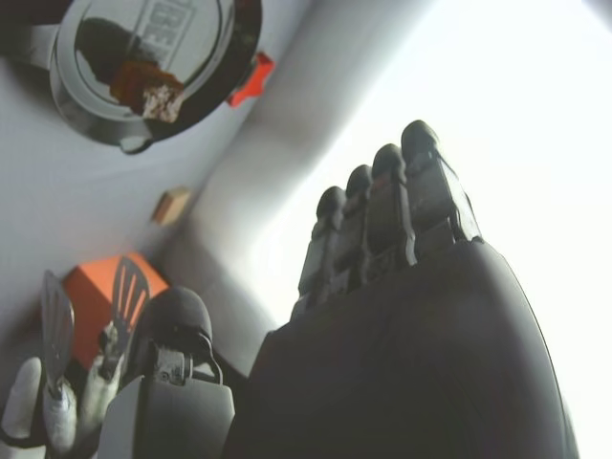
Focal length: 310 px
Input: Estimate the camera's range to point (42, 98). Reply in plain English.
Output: From the viewpoint of this photo, point (42, 98) is 190 mm away.
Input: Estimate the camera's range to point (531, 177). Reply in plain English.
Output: From the viewpoint of this photo, point (531, 177) is 352 mm away.
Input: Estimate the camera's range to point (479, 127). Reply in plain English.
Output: From the viewpoint of this photo, point (479, 127) is 343 mm away.
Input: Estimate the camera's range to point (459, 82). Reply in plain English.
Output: From the viewpoint of this photo, point (459, 82) is 328 mm away.
